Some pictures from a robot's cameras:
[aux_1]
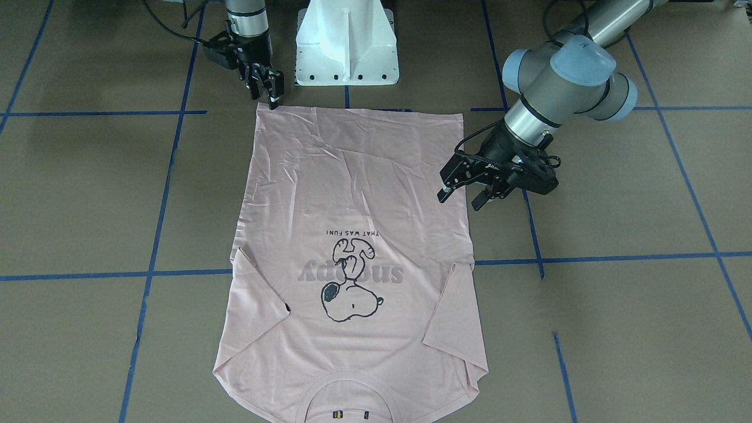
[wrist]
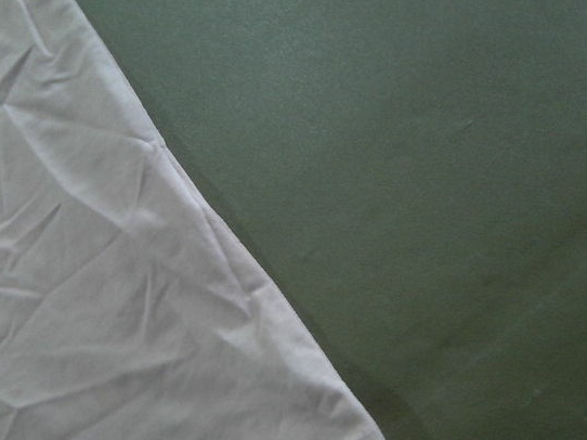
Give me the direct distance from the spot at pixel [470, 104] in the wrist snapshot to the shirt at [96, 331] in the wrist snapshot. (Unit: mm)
roughly 159 mm
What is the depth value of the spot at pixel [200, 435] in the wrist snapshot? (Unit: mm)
roughly 169 mm
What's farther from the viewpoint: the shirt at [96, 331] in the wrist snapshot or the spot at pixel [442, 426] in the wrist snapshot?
the shirt at [96, 331] in the wrist snapshot
